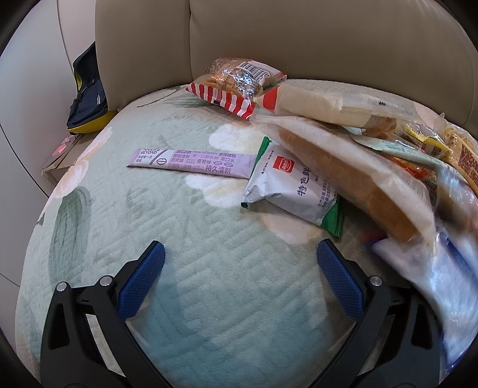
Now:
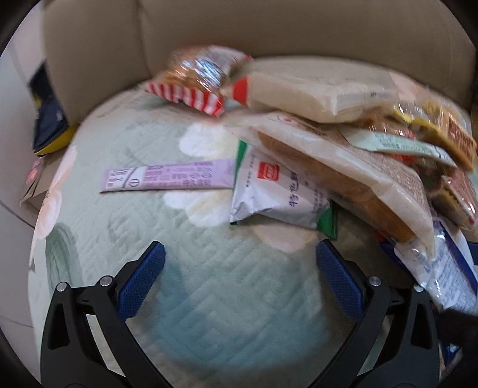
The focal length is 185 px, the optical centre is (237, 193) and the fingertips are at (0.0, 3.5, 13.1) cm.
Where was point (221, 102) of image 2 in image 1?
[252, 107]
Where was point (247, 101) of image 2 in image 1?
[274, 108]
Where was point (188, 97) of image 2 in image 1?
[223, 99]
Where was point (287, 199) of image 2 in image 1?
[296, 188]
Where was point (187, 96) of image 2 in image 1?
[222, 98]
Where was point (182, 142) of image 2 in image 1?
[212, 137]
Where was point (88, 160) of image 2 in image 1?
[122, 140]
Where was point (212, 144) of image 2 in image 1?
[238, 141]
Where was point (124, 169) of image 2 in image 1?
[155, 150]
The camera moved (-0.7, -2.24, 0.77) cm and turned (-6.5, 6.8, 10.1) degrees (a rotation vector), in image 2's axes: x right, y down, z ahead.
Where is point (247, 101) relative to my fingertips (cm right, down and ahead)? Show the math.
Same point in image 1: (274, 108)
Lens distortion: small
With the camera's turn undone = (274, 108) rotated by (6.5, -6.8, -10.1) degrees = (235, 79)
Parallax in y = 79 - 101 = -22 px
Pixels from centre = 79 - 193 = -114 px
Depth = (focal length * move down - pixels from centre * move ahead) / parallax = (185 * (-2.24) - (-114) * 0.77) / (-22) = (-414.4 - (-87.78)) / (-22) = -326.62 / (-22) = 14.8 cm
Right of the camera ≈ 0.8 cm
Down from the camera ≈ -8.1 cm
Offset = (right, down, depth) - fingertips = (0.8, -8.1, 14.8) - (0.0, 3.5, 13.1) = (0.8, -11.6, 1.7) cm
Would the fingertips close on that exact spot? no
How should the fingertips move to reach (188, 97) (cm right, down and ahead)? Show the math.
Same point in image 1: (223, 99)
Lens distortion: too large to triangulate
Depth by eye ≈ 16.7 cm
Right of the camera ≈ -5.1 cm
Down from the camera ≈ -9.9 cm
Offset = (right, down, depth) - fingertips = (-5.1, -9.9, 16.7) - (0.0, 3.5, 13.1) = (-5.1, -13.4, 3.6) cm
Would the fingertips close on that exact spot? no
